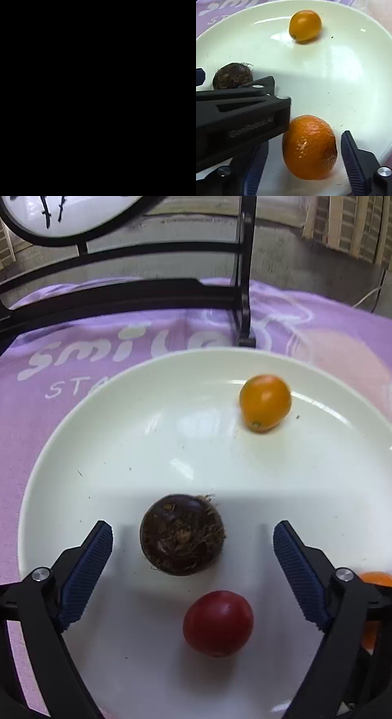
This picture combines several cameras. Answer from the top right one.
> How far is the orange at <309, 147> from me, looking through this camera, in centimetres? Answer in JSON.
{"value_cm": 10.8}
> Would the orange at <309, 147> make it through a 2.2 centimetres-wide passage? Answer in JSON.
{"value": false}
